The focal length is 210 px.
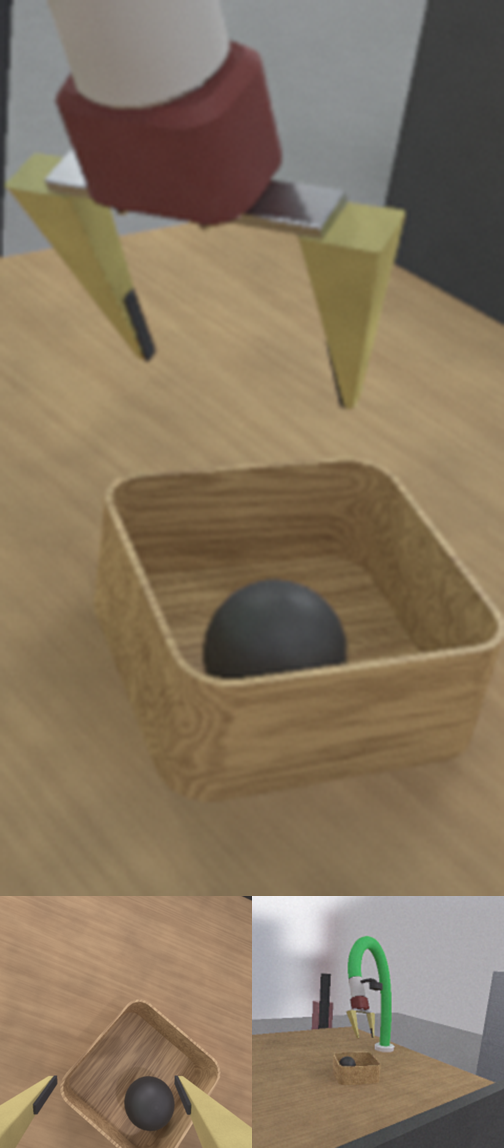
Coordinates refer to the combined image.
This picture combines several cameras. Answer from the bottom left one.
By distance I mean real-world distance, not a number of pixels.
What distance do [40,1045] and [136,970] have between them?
0.176 meters

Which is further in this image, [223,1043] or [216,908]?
[216,908]

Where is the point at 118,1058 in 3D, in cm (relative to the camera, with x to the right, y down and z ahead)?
(-1.0, 5.0, 28.9)

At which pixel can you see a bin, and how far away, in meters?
[128,1061], 0.290 meters

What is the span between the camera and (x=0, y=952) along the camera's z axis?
293mm

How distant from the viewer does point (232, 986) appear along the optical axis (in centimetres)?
34.1

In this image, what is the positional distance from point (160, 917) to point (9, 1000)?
27.1 cm

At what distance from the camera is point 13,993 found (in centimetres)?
28.6

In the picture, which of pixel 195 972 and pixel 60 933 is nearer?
pixel 60 933

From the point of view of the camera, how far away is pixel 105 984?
30.8 centimetres

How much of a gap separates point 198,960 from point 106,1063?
226 mm

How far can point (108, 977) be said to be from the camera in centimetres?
31.1

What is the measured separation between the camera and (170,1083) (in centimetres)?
29.4

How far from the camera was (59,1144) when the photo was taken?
26.4 cm

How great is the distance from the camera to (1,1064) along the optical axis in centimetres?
26.9

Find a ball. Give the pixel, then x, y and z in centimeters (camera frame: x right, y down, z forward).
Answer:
(149,1103), at (2.6, 8.7, 22.7)

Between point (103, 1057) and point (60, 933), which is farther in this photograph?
point (60, 933)

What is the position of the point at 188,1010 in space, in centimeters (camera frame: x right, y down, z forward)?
(9.7, -1.8, 32.1)

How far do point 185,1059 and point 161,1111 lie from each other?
100mm
